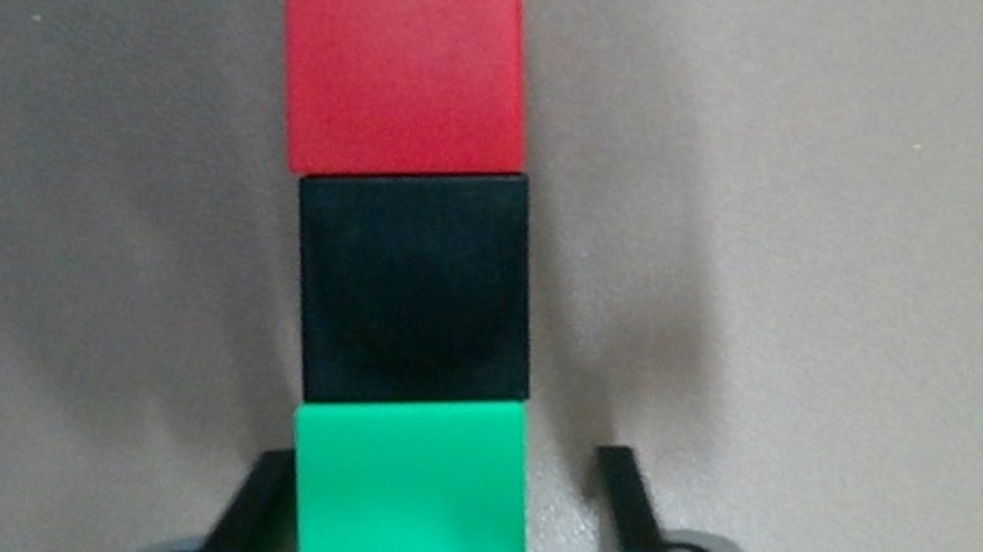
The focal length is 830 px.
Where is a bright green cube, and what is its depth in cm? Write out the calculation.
Location: (408, 489)
Edges: (299, 516), (523, 516)
Size in pixels = 523 - 299 = 224 px
Actual size ≈ 3.3 cm
Distance = focal length × actual size / size in pixels = 830 × 3.3 / 224 = 12.2 cm
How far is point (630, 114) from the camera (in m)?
0.163
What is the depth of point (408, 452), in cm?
12.1
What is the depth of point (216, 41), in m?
0.160
